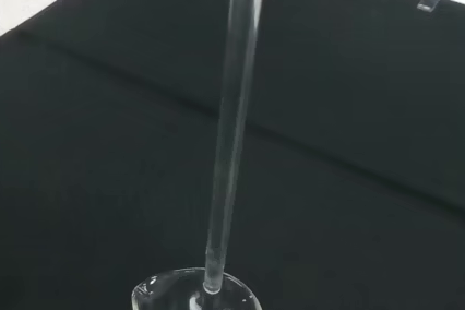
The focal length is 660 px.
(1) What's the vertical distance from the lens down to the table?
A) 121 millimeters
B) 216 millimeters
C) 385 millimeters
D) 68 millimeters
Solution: C)
